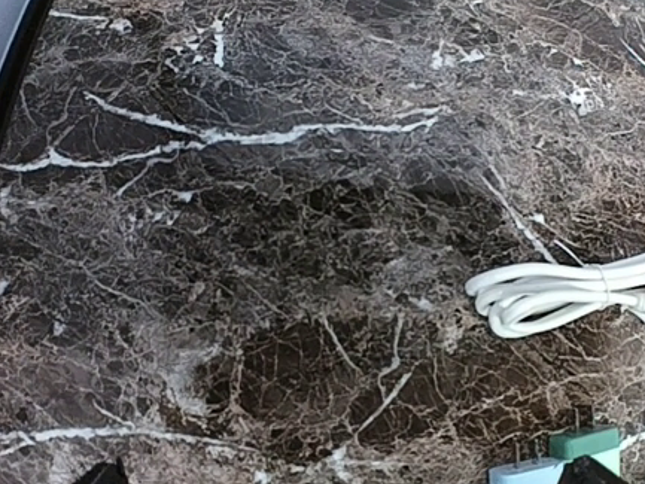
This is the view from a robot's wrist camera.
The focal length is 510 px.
> Please verify whether the lens is less than 70cm from the spot at x=81, y=222. (Y/N)
Y
> How much distance lies between the spot at x=395, y=169 and the spot at x=216, y=161, point to point (cm)? Number only.
10.8
> Compute the depth of the spot at x=395, y=169 in camera coordinates. In cm, please. Number only.
30.7
> What is the Euclidean distance between the spot at x=81, y=222 and the spot at x=326, y=239 (cm)? Number only.
14.4
> Please tell me the depth of the spot at x=362, y=295 as seen from the camera. In cm, please. Number only.
28.6
> Need depth of the spot at x=125, y=300 from the camera. In cm, please. Number only.
26.8
> i need the depth for the spot at x=219, y=8
In cm, please. Number only.
32.1
> For this image, determine the depth of the spot at x=326, y=239. In cm, please. Number only.
29.1
